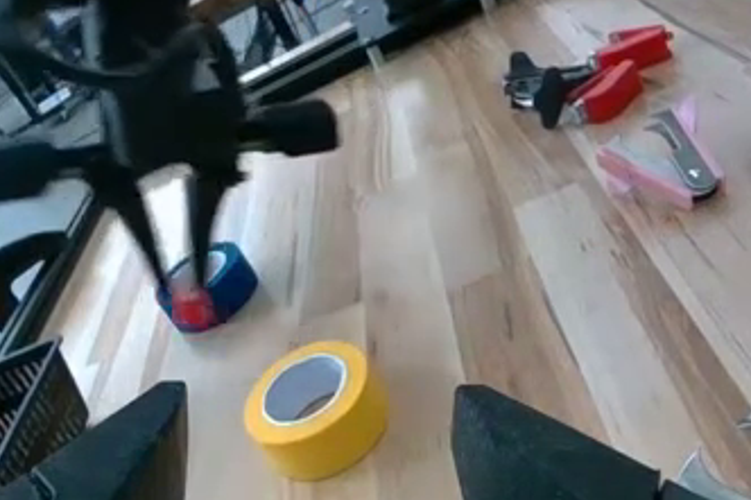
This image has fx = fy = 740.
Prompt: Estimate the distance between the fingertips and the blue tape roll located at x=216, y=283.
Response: about 340 millimetres

